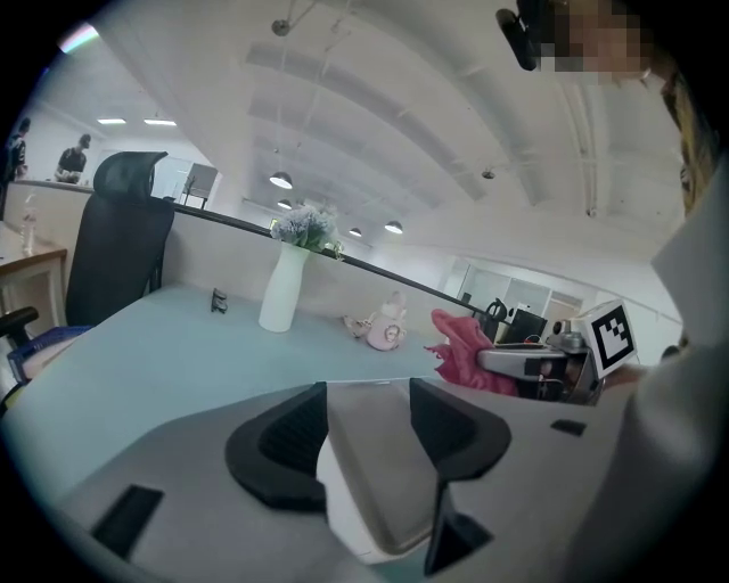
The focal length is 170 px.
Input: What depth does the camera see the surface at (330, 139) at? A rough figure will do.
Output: 3.03m.
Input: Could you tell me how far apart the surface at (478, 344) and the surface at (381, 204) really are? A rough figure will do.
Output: 5.61m.
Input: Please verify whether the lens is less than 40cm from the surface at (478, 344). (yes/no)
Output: Yes.
